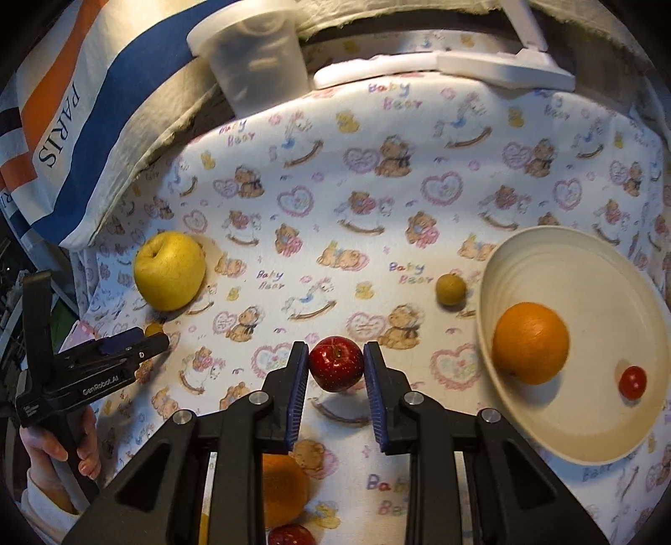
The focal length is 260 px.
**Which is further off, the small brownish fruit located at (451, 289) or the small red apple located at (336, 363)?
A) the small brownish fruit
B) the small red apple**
A) the small brownish fruit

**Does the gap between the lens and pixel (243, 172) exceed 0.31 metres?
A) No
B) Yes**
A) No

